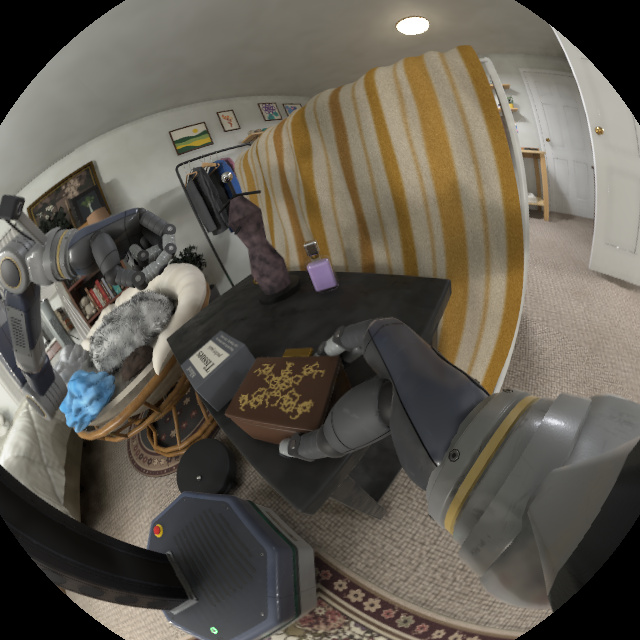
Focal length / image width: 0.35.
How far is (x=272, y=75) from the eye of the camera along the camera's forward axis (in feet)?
4.53

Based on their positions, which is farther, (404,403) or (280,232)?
(280,232)

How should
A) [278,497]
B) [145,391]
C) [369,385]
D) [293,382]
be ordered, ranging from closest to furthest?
[369,385] → [293,382] → [145,391] → [278,497]

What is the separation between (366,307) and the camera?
310 mm

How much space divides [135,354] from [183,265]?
0.59 meters

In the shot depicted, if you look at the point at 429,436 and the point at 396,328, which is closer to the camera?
the point at 429,436

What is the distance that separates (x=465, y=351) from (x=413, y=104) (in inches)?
18.61

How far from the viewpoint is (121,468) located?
832 millimetres

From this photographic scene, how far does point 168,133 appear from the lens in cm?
130.0

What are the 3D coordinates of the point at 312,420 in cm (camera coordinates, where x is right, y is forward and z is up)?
(-0.5, 14.1, -6.7)

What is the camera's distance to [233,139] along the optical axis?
180.2 cm

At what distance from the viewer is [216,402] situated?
235mm

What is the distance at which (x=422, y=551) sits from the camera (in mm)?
338

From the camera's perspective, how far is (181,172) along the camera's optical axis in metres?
1.55

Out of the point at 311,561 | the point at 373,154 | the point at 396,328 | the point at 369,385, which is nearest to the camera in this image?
the point at 369,385

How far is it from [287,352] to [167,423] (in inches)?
55.59

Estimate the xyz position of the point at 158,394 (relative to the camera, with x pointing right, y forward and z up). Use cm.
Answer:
(-66.9, 73.4, -30.9)

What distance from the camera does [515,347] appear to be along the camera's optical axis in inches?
28.87

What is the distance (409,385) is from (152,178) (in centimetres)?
242.1

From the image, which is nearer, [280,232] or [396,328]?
[396,328]

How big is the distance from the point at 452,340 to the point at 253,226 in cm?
43.0

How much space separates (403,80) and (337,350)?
0.47 meters

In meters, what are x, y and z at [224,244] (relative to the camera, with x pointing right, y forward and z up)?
(-0.975, 2.078, 0.771)
